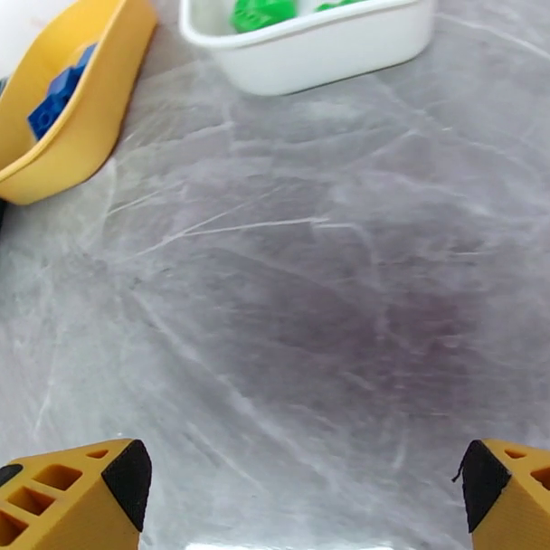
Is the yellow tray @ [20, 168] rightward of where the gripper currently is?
no

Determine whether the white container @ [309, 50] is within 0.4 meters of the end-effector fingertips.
yes

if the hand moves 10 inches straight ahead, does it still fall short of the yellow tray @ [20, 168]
no

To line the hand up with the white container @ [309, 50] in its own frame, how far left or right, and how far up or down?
0.002 meters right, 0.111 meters up

